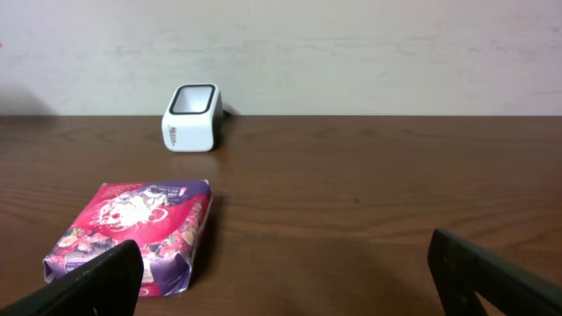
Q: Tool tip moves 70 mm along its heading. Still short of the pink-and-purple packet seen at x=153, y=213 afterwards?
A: Yes.
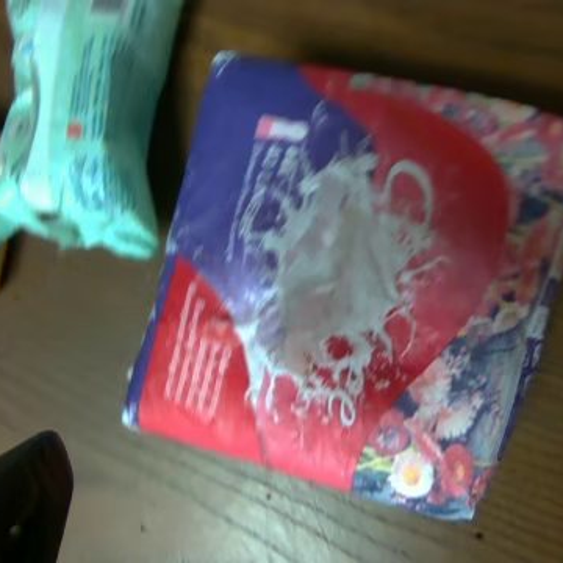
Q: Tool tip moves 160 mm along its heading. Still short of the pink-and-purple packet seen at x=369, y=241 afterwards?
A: No.
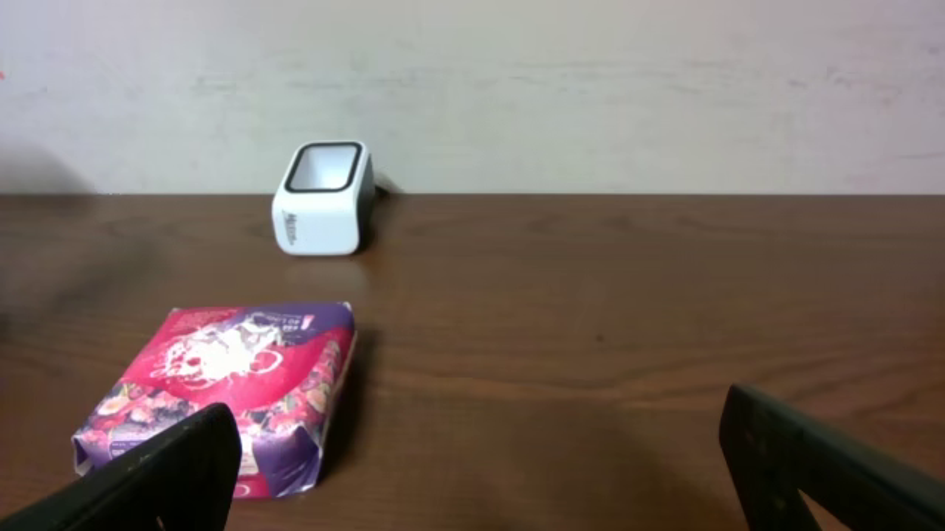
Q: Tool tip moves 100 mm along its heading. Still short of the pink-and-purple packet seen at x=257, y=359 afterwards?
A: Yes.
